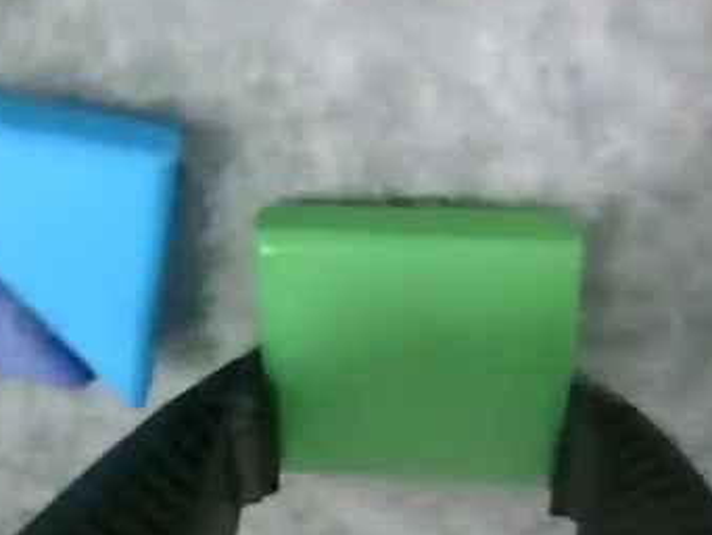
Give me the range from the camera to the surface at (x=706, y=107).
=> 95 mm
The surface at (x=128, y=141) is how far from the surface at (x=416, y=251)?
=> 31 mm
Measure the surface at (x=97, y=82) to the surface at (x=57, y=161), straight line.
=> 10 mm
distance camera the surface at (x=320, y=393)
=> 107 mm
Please report the distance between the lens and the surface at (x=74, y=78).
=> 100 mm
how far is the surface at (x=320, y=393) from the surface at (x=706, y=107) in real life
=> 52 mm
